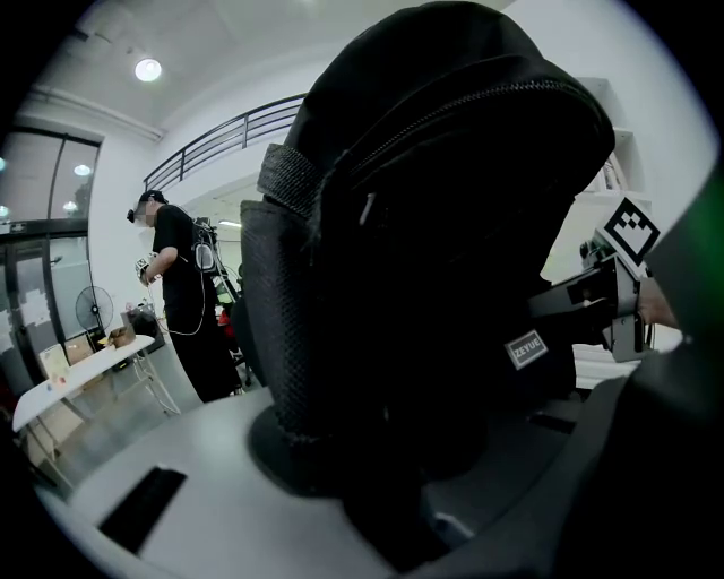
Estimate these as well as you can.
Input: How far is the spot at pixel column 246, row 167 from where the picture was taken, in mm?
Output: About 1728 mm from the camera.
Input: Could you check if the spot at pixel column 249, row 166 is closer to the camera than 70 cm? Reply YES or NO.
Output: NO.
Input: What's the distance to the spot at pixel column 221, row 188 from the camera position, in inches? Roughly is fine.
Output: 71 in.
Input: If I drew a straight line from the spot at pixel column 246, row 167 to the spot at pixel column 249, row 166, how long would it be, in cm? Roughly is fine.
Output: ~5 cm
